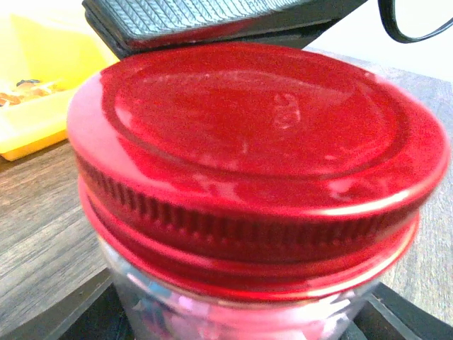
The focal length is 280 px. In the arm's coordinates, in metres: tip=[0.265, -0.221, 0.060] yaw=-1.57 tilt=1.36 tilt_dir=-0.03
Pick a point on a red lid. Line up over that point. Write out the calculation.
Red lid: at (250, 171)
Where the gripper would land: (231, 273)
Error right in the image ≈ -0.004 m
Error up in the image ≈ -0.019 m (measured parallel to the ground, though from here the point appears above the landing spot)
Image right, in the arm's axes = (cos(yaw), sin(yaw)) = (cos(-1.57), sin(-1.57)) = (0.001, -1.000)
Image up, in the arm's axes = (-sin(yaw), cos(yaw)) = (1.000, 0.001)
Move = error right × image right + error up × image up = -0.004 × (0.001, -1.000) + (-0.019) × (1.000, 0.001) = (-0.019, 0.004) m
New position = tip + move = (0.265, -0.221) + (-0.019, 0.004) = (0.246, -0.217) m
Distance to move = √((-0.019)² + 0.004²) = 0.019 m
Already lined up (within 0.02 m)? 0.019 < 0.02, so yes
